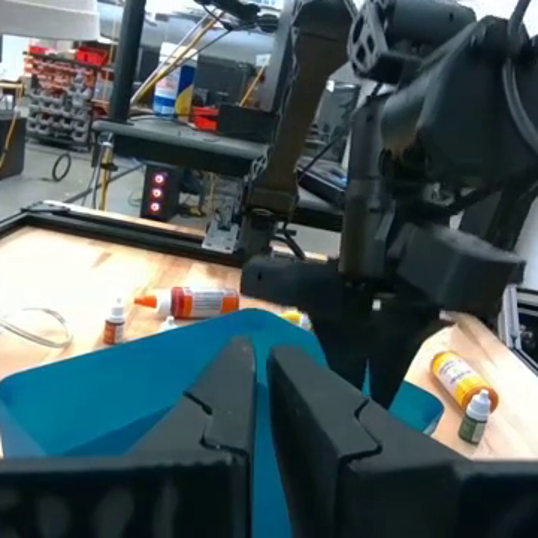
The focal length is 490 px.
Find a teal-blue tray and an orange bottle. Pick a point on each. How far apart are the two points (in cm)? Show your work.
Teal-blue tray: at (79, 404), depth ≈ 33.4 cm
Orange bottle: at (190, 304), depth ≈ 59.7 cm
Gap in the image plane ≈ 8.0 cm
Depth gap = 59.7 - 33.4 = 26.3 cm
Straight-line distance = √(gap in the image plane² + depth gap²) = √(8.0² + 26.3²) = 27.5 cm
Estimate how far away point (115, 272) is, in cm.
72.9
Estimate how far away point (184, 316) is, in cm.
60.2
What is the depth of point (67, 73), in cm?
436.6
